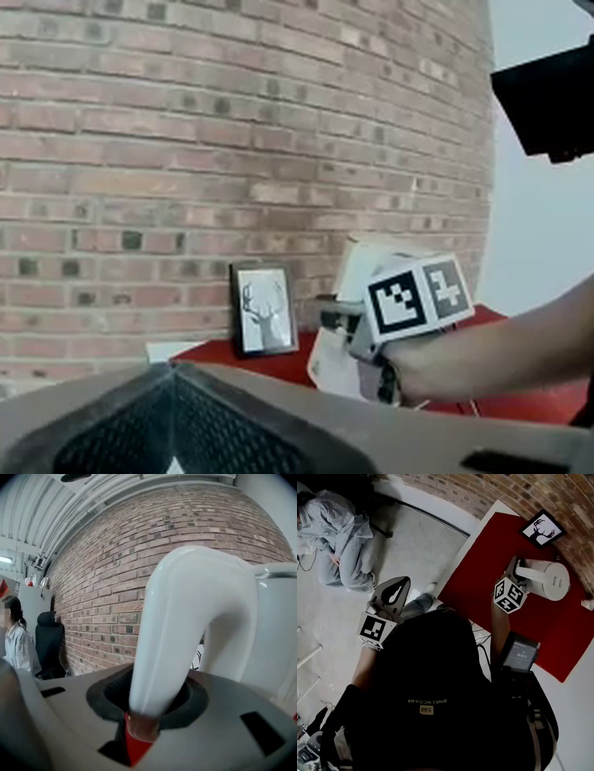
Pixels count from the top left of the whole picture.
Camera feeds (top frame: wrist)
Query: Depth ordering question: the spot at (44, 121) in front of the spot at (300, 366) relative to the camera?
Result: yes
Query: Depth of the spot at (358, 96) from the viewer? (in millimeters)
Result: around 839 mm
Query: need distance the spot at (44, 121) to the spot at (412, 349)
(in millimeters)
Result: around 644 mm
